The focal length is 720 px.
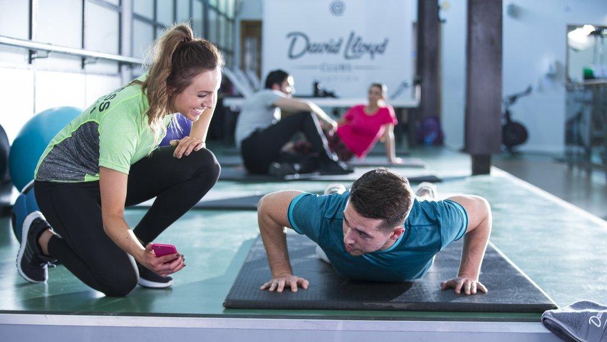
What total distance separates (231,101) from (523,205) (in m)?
5.79

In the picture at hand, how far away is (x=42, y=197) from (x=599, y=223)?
9.52ft

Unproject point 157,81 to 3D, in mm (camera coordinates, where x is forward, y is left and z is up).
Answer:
(2008, 409, 250)

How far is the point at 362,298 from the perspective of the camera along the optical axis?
7.23 ft

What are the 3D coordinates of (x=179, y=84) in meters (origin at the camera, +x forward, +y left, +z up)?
(2.02, 0.35, 0.24)

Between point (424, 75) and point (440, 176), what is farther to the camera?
point (424, 75)

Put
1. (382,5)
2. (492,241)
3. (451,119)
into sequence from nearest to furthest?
(492,241), (382,5), (451,119)

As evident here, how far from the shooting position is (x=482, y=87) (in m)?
6.37

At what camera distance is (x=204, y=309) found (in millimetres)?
2143

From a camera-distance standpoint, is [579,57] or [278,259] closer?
[278,259]

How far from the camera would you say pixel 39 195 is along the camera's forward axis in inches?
87.7

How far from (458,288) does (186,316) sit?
33.2 inches

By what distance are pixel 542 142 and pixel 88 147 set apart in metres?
11.0

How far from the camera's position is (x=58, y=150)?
7.23ft

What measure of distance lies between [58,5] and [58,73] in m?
0.56

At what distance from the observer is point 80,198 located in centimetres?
221

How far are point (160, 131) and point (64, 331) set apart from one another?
2.12 ft

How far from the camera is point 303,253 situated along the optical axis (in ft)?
9.32

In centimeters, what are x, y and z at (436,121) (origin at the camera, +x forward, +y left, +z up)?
(1164, -216, 81)

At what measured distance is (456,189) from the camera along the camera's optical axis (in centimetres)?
530

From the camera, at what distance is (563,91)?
11938 millimetres

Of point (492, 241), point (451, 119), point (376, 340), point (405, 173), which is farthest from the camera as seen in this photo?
point (451, 119)

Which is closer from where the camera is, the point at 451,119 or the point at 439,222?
the point at 439,222
